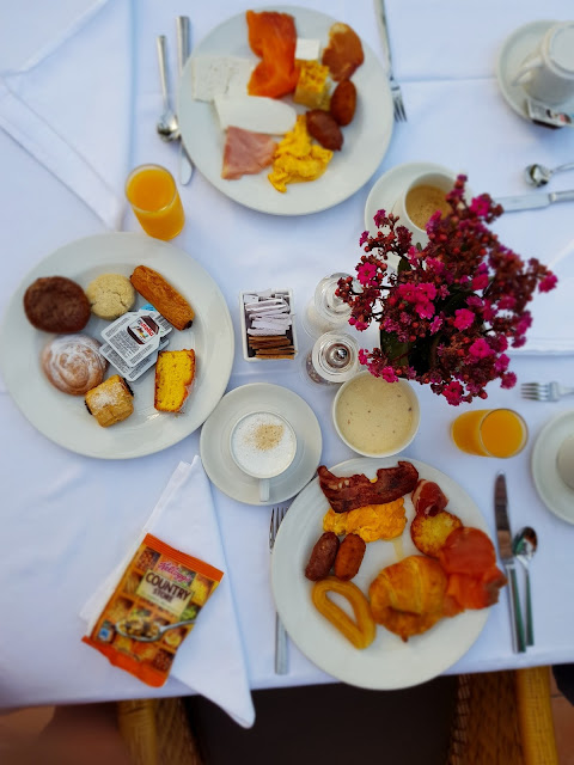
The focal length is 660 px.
### How long is the butter knife @ (508, 562) please? Round it.
8 inches

### Could you estimate how far the folded napkin @ (219, 614) is from the camera? Round it.
30 inches

### Judging from the image, how far is the butter knife @ (508, 562) from the plate of pastries @ (384, 571)? Round it.
6 inches

### Measure longest side of the folded napkin @ (219, 614). Round it.
12 inches

